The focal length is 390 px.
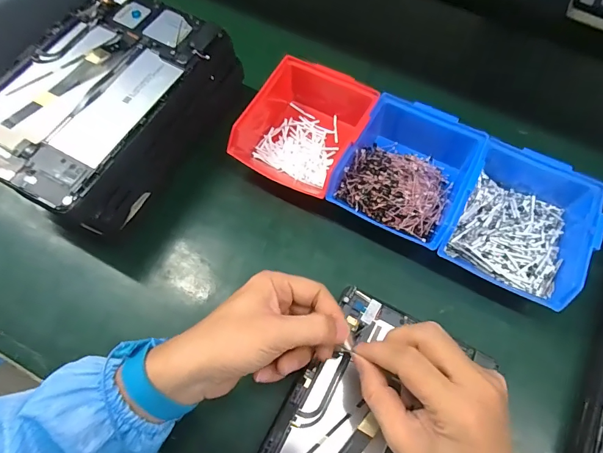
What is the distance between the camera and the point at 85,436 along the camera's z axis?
25.6cm

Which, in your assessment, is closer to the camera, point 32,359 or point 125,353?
point 125,353

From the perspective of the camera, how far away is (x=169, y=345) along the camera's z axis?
0.903 ft

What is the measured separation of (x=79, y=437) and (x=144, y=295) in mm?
154

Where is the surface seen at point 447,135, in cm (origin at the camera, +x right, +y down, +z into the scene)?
(16.7, -10.4, 43.2)

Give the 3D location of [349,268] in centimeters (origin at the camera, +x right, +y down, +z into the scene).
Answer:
(5.1, 4.4, 40.4)

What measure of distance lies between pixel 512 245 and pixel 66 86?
462mm

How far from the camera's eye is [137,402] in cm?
26.6

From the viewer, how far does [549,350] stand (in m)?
0.362

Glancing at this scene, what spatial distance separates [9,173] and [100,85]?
112mm

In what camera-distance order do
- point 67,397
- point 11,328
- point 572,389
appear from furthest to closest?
point 11,328 > point 572,389 > point 67,397

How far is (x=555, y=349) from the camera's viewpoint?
14.24 inches

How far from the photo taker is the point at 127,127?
353 millimetres

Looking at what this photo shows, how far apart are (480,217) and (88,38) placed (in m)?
0.440

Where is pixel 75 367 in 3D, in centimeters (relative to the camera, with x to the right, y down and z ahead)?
(-16.2, 10.1, 28.3)

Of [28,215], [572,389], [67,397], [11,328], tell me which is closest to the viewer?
[67,397]

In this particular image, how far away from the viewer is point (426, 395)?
9.02 inches

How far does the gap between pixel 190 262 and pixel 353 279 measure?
171mm

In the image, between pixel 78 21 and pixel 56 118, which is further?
pixel 78 21

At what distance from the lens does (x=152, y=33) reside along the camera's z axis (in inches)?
15.67

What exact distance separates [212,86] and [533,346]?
1.390 feet

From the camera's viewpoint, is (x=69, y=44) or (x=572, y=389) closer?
(x=572, y=389)

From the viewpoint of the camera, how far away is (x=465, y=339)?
1.218ft
